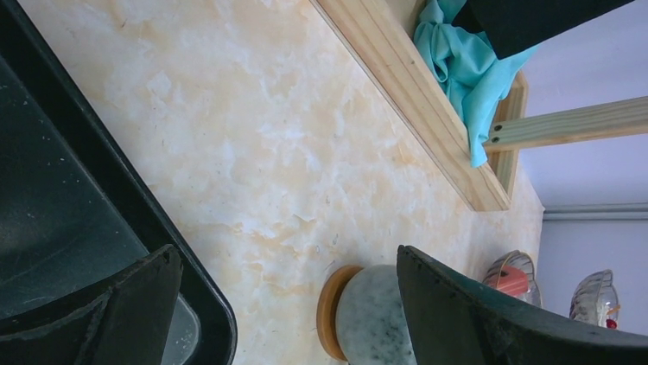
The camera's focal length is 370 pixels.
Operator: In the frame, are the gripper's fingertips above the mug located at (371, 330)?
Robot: yes
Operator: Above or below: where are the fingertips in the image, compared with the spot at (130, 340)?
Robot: above
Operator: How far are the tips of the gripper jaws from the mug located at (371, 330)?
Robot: ~6.6 inches
